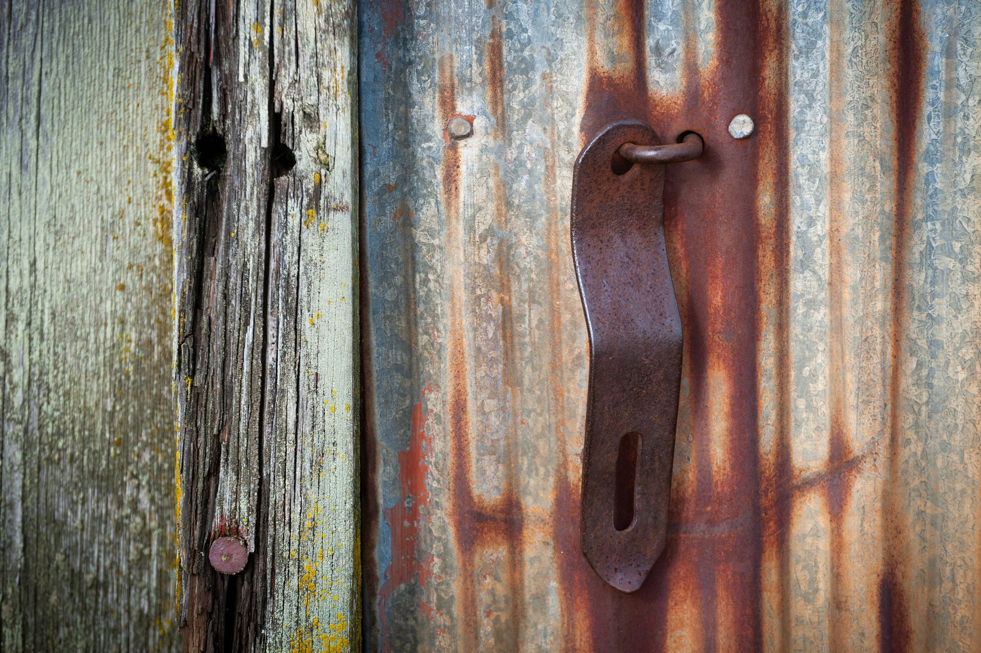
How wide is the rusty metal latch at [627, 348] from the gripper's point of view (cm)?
3.3 centimetres
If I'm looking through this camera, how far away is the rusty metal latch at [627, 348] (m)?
0.245 metres
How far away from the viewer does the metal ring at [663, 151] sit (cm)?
23.7 centimetres
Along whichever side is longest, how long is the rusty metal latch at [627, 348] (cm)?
18.0 centimetres
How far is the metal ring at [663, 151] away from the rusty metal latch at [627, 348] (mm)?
74 millimetres
